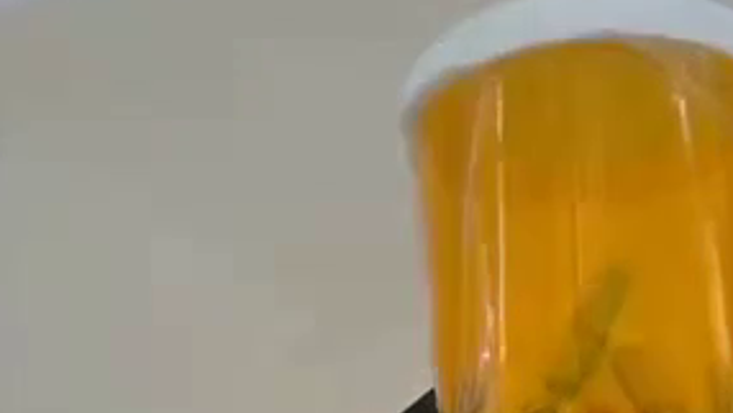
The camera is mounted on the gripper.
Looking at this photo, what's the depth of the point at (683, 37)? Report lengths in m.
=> 0.082 metres
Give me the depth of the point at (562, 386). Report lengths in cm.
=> 7.5 centimetres
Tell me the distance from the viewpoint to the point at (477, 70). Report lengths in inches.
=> 3.5 inches
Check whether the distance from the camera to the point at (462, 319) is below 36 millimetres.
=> nope
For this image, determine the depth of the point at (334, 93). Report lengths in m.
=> 0.207 metres
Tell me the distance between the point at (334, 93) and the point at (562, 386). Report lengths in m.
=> 0.142 metres
